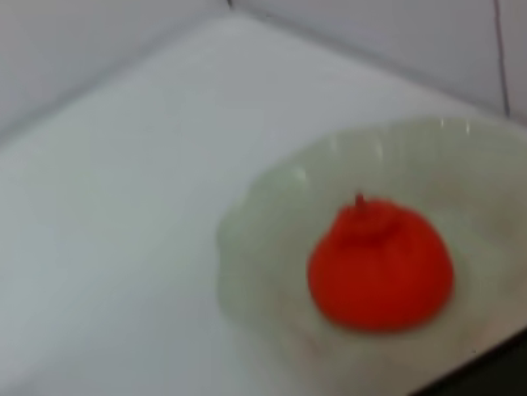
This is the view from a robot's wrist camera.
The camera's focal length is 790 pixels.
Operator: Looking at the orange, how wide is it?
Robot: Roughly 8.2 cm
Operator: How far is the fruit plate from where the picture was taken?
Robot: Roughly 54.6 cm
